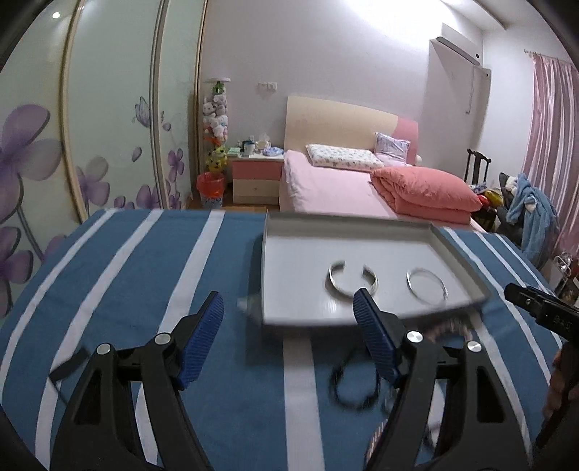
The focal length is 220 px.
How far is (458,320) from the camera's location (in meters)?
0.221

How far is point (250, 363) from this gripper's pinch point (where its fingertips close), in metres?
0.103

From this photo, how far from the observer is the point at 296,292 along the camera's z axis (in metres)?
0.261

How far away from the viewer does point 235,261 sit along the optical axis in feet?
0.987

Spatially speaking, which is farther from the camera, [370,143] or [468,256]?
[370,143]

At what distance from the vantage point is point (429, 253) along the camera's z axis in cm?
35.3

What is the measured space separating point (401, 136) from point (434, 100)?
2.467 feet

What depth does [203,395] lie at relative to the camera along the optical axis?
14.4 centimetres

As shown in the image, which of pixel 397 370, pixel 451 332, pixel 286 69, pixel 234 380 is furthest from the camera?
pixel 286 69

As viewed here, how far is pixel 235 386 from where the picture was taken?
0.520 feet

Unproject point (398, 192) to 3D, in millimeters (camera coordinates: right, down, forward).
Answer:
(663, -259, 1217)

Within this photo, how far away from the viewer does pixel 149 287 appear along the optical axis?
0.780ft

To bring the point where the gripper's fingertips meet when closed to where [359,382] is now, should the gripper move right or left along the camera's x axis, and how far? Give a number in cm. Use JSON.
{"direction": "right", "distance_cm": 6.6}

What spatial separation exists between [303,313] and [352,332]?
5.9 cm

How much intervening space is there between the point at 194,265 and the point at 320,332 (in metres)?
0.186

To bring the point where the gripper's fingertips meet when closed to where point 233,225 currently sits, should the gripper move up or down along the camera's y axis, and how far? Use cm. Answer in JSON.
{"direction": "up", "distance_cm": 5.1}

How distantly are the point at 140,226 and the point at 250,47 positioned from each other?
2162 millimetres

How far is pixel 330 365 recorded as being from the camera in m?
0.185

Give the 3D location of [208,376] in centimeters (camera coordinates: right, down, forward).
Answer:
(-7.1, 12.6, 16.1)

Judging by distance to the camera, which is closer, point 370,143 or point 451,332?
point 451,332

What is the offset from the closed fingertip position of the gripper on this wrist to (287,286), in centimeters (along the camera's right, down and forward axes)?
(-0.2, 2.7, 14.0)

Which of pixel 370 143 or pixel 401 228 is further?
pixel 370 143

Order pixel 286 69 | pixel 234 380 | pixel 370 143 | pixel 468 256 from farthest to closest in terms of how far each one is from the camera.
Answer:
pixel 370 143 → pixel 286 69 → pixel 468 256 → pixel 234 380

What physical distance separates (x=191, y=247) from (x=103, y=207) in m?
0.872

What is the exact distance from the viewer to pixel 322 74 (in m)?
1.759

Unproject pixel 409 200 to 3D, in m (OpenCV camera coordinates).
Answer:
(0.692, -0.199, 1.144)

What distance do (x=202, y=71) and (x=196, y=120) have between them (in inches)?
20.94
